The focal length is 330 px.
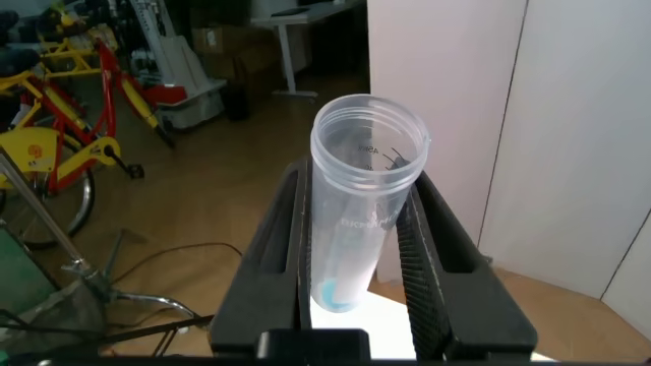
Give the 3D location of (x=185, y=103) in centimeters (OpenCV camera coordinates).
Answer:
(-114.1, -67.1, 279.5)

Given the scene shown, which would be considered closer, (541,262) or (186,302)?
(541,262)

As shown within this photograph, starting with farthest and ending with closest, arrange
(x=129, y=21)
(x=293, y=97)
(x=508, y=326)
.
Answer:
(x=293, y=97) → (x=129, y=21) → (x=508, y=326)

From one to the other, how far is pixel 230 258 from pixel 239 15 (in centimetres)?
222.0

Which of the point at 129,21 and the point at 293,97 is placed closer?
the point at 129,21

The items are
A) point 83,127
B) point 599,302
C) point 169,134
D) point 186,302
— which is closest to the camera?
point 599,302

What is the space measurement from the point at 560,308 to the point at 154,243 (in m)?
1.825

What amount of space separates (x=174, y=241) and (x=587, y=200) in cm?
175.6

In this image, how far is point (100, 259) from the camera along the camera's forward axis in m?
1.721

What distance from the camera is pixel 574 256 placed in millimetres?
1059

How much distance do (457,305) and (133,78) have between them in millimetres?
3049

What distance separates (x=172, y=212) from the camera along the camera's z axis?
1.941 m

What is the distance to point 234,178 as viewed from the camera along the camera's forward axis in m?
2.138

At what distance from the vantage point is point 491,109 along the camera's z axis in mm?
938

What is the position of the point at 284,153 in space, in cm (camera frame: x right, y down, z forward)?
(-24.7, -20.3, 232.6)

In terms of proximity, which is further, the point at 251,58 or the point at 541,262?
the point at 251,58

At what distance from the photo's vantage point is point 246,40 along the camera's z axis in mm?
2898

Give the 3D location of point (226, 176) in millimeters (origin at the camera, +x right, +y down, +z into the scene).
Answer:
(-615, -36, 2174)

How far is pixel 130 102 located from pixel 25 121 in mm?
743

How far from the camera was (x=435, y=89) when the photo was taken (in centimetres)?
88.0

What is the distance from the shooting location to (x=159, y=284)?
4.967ft

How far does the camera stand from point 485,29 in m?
0.806

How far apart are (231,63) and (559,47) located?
2.546 m
